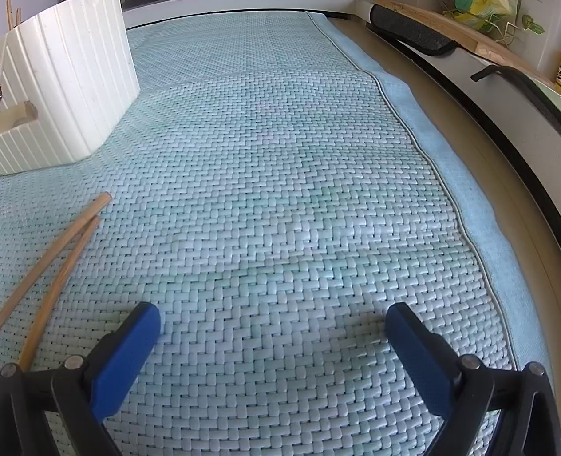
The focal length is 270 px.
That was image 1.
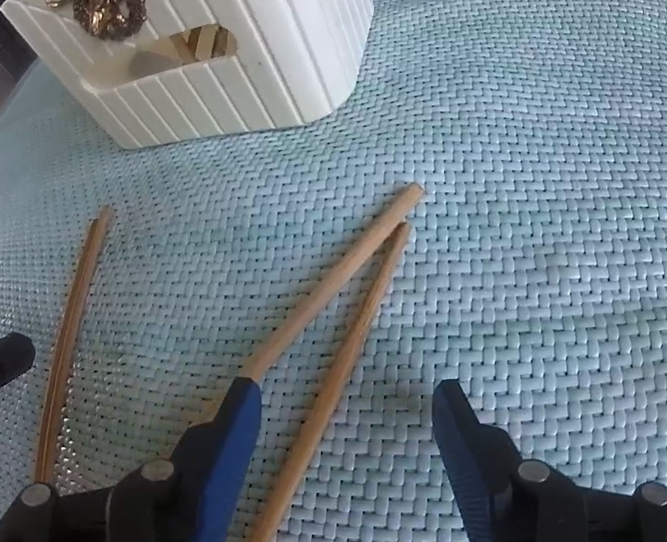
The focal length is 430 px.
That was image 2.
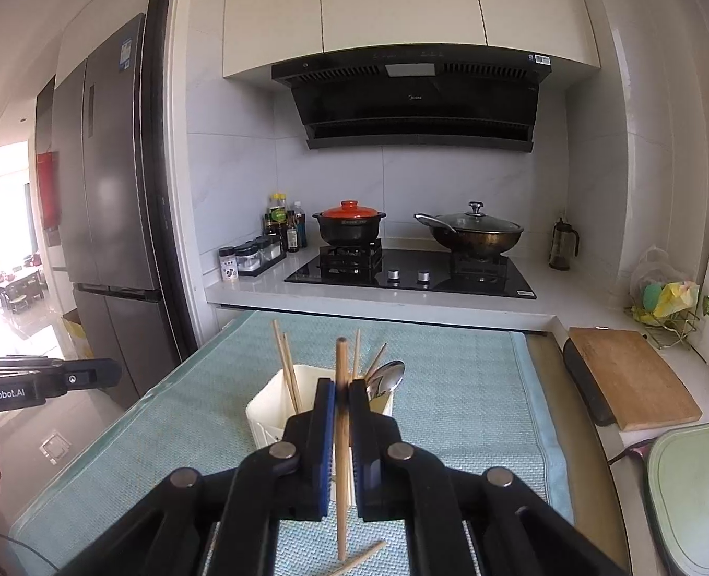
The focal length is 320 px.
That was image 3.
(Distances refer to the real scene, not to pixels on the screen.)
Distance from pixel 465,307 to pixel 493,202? 64.4 centimetres
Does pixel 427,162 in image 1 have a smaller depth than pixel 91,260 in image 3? yes
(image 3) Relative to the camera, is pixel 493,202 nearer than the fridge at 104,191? no
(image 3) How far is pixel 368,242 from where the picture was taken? 109.2 centimetres
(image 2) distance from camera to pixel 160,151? 23.2 centimetres
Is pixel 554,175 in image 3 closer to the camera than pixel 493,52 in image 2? no
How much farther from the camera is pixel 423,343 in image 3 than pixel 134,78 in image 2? 55.2 centimetres
